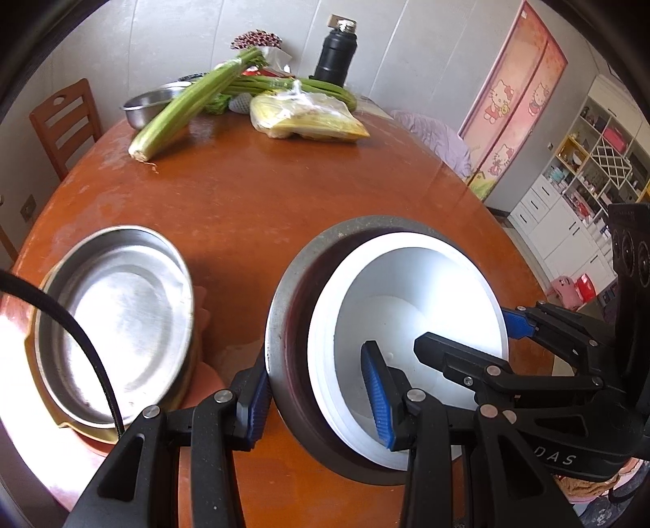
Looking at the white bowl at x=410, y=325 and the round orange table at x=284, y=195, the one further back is the round orange table.
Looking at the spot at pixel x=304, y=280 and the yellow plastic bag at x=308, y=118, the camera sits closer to the spot at pixel x=304, y=280.
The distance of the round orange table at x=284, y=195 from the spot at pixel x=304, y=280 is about 20.7 cm.
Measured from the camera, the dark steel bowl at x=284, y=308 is 10.4 cm away.
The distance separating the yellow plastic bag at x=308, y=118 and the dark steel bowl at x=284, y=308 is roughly 38.7 cm.
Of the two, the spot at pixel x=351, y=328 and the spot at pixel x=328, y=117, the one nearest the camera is the spot at pixel x=351, y=328.
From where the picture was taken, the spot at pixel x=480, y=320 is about 11.8 cm away.
